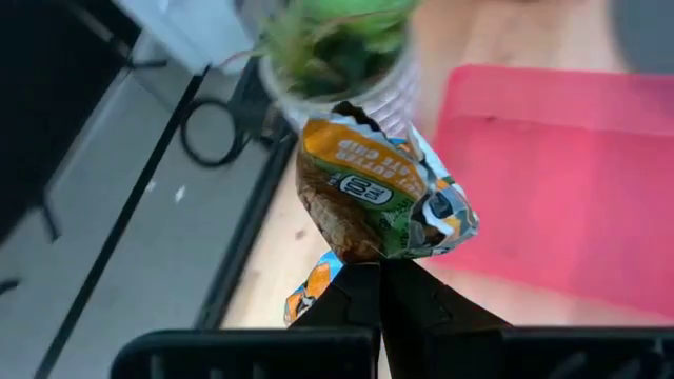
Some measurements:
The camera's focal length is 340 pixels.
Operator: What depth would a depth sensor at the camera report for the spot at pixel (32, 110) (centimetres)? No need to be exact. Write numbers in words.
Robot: one hundred forty-five centimetres
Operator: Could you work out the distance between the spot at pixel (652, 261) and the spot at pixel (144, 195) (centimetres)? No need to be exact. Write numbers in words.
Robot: one hundred fifty-eight centimetres
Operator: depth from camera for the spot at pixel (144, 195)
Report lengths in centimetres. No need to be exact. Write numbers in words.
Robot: one hundred forty-three centimetres
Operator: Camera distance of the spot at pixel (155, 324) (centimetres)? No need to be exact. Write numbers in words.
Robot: one hundred twenty centimetres
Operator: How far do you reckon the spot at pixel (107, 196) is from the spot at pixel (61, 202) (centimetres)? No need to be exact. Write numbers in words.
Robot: twenty-six centimetres
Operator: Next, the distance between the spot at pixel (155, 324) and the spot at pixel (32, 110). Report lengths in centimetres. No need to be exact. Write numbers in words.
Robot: one hundred nine centimetres
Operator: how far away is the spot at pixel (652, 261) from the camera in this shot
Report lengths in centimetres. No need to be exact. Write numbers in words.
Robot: twenty-eight centimetres
